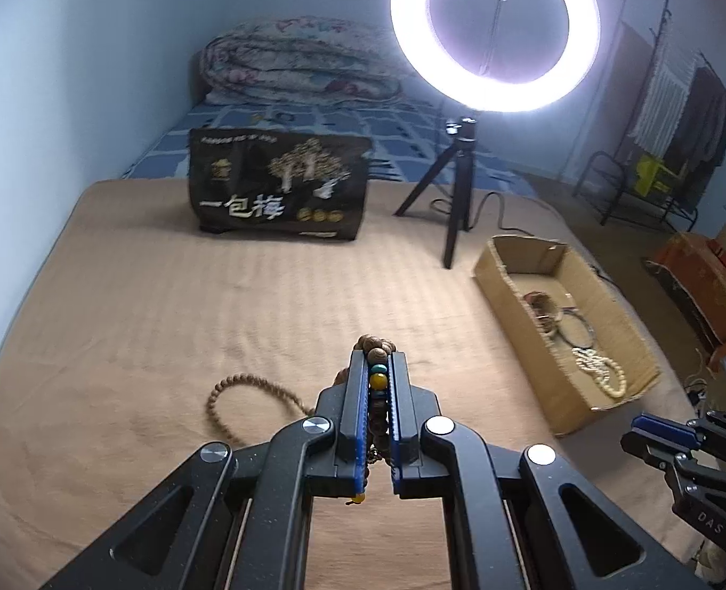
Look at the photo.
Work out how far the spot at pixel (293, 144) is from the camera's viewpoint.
Roughly 35.1 cm.

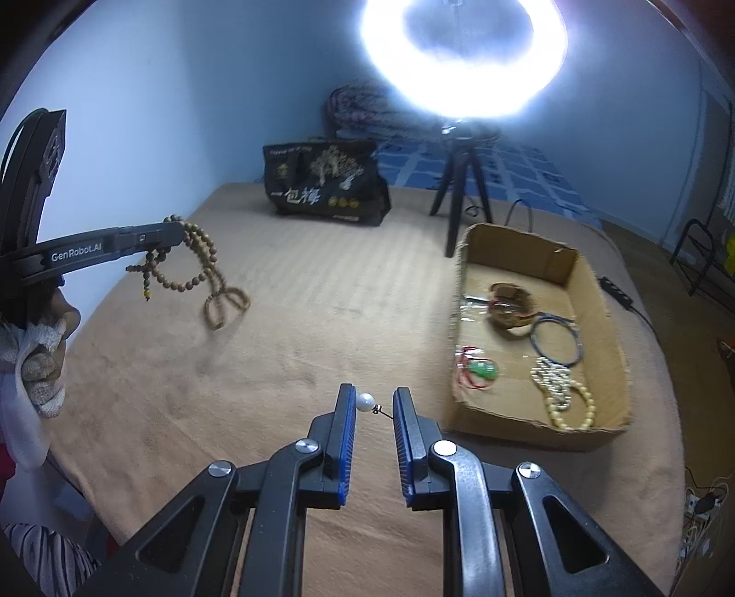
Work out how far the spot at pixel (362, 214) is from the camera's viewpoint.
Roughly 44.9 cm.

